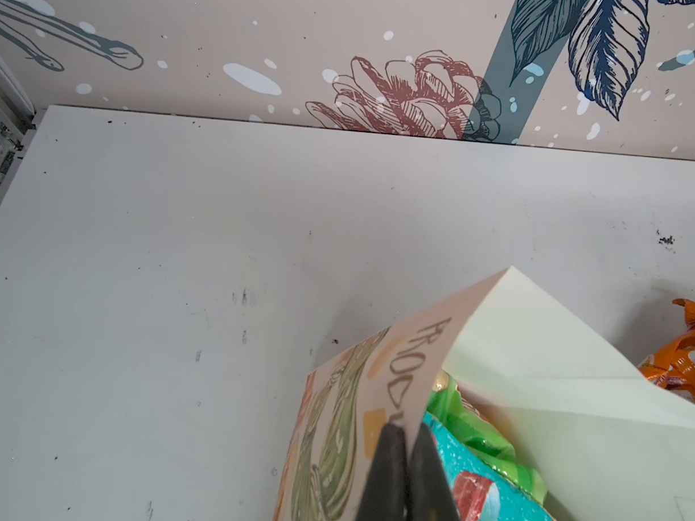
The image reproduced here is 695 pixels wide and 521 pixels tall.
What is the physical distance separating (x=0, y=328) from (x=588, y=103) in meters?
0.680

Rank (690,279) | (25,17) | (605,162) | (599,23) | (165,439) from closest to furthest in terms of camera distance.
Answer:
1. (165,439)
2. (599,23)
3. (25,17)
4. (690,279)
5. (605,162)

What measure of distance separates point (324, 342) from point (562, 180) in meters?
0.384

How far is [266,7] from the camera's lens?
386 millimetres

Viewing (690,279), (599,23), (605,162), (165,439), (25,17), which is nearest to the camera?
(165,439)

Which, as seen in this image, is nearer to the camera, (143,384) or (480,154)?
(143,384)

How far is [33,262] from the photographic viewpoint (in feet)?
1.328

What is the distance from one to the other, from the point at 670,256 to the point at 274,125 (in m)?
0.548

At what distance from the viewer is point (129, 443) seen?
0.351 meters

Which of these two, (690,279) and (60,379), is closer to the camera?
(60,379)

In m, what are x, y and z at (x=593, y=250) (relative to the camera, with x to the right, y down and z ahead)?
(0.317, -0.011, 0.455)

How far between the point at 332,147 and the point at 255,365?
0.845ft

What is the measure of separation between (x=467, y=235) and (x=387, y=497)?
0.408 meters

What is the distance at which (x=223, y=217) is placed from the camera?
437mm

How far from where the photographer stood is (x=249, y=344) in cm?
38.6

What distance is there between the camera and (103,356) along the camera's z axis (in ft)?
1.234

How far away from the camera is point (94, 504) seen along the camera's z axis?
33.4 centimetres

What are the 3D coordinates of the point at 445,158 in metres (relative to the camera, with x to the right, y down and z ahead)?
(0.134, -0.128, 0.495)

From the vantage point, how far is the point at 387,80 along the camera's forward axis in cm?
45.5

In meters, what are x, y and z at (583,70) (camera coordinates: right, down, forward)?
(0.300, -0.226, 0.432)

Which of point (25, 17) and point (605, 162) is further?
point (605, 162)

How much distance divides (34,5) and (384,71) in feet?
1.132

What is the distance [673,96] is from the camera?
0.459 metres
